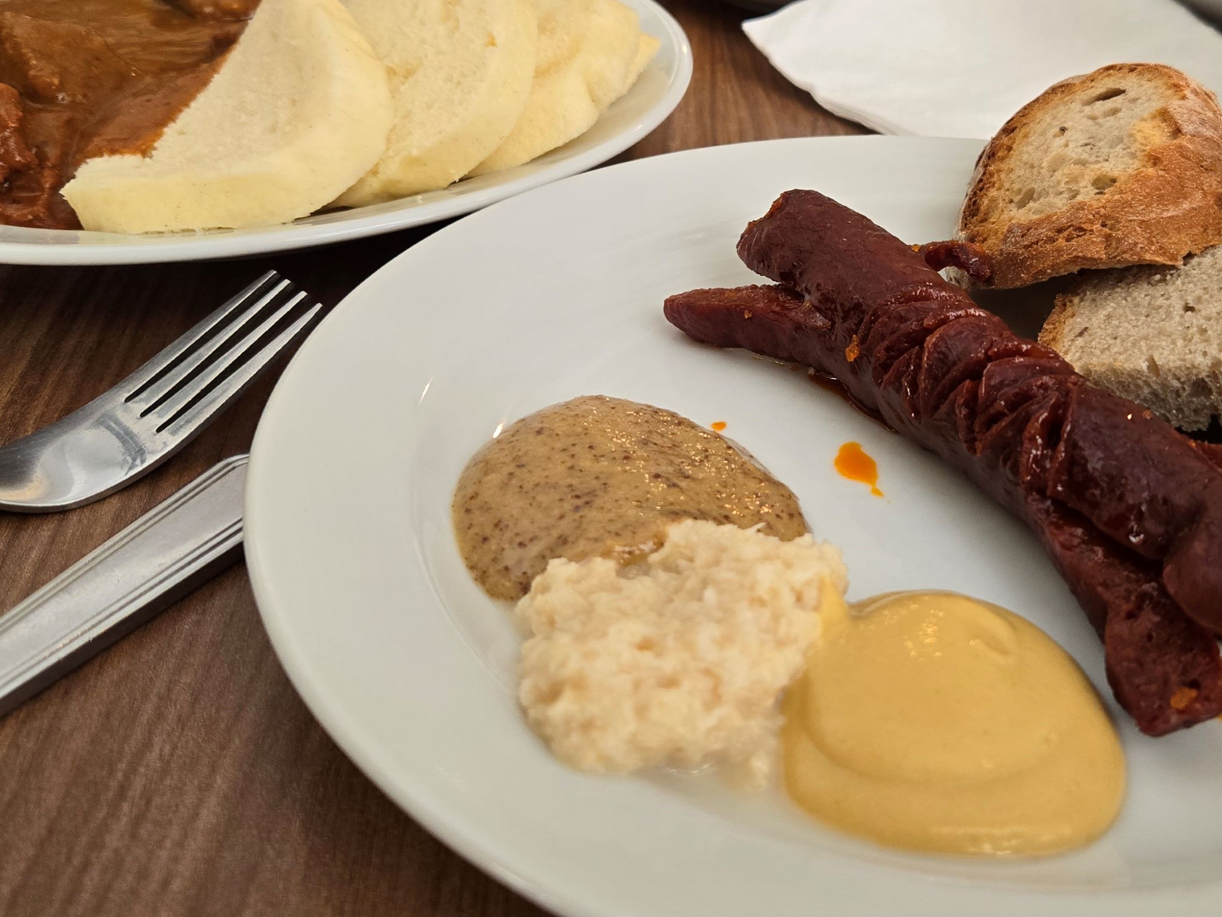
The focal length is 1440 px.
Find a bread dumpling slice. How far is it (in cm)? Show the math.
Position in the image: (253, 129)
Opposite edges: (88, 228), (368, 50)
Span in pixels = √((368 - 88)² + (228 - 50)²) = 332 px
Real span ≈ 7.6 cm
Distance from the camera = focal length · real span / span in pixels = 1440 · 7.6 / 332 = 33.0 cm
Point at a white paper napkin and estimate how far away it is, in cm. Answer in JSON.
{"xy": [1001, 36], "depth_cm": 47.1}
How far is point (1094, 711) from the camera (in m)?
0.242
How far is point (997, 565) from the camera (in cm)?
27.6
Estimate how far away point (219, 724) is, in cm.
24.1
